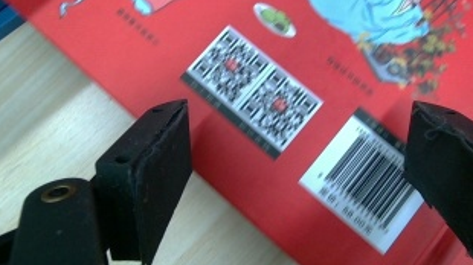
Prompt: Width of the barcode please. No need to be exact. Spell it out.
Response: three centimetres

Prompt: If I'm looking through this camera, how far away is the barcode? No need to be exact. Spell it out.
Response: ten centimetres

